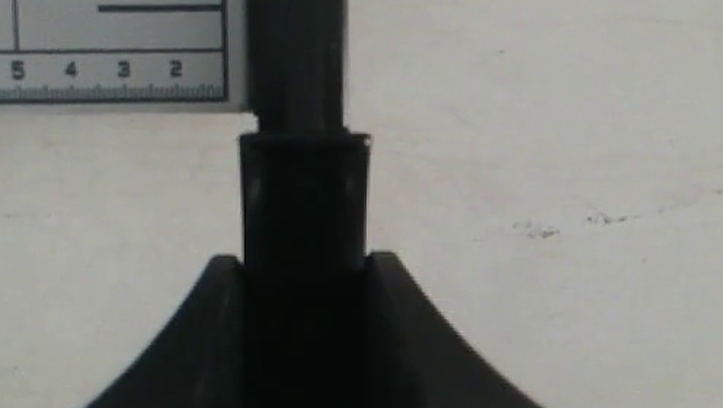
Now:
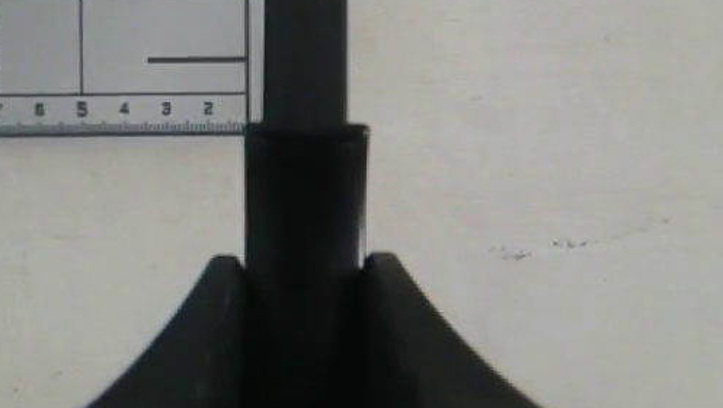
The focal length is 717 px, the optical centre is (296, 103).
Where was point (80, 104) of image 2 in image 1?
[16, 63]
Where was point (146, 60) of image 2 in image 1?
[96, 9]
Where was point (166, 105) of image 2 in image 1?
[123, 65]
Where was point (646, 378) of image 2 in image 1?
[685, 368]
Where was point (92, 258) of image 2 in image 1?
[49, 239]
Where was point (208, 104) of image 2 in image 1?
[176, 63]
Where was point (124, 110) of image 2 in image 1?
[71, 71]
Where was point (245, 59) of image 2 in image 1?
[220, 7]
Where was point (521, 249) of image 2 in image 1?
[548, 226]
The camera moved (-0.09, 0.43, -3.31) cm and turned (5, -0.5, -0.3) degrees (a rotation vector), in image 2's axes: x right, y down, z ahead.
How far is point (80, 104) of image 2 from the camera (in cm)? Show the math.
In image 1: (16, 63)
Lens distortion: small
With the camera's turn undone = (16, 63) rotated by (-5, 0.5, 0.3) degrees = (24, 124)
Shift in x = 24 − 80 = -56 px
Pixels from centre = 24 − 296 = -272 px
Depth = (focal length × move right − pixels from centre × move ahead) ÷ shift = (717 × (-0.09) − (-272) × (-3.31)) ÷ (-56) = (-64.53 − 900.32) ÷ (-56) = -964.85 ÷ (-56) = 17.2 cm
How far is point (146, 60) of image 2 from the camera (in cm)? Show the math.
In image 1: (96, 9)
Lens distortion: small
With the camera's turn undone = (96, 9) rotated by (-5, 0.5, 0.3) degrees = (105, 71)
Shift in x = 105 − 146 = -41 px
Pixels from centre = 105 − 296 = -191 px
Depth = (focal length × move right − pixels from centre × move ahead) ÷ shift = (717 × (-0.09) − (-191) × (-3.31)) ÷ (-41) = (-64.53 − 632.21) ÷ (-41) = -696.74 ÷ (-41) = 17.0 cm
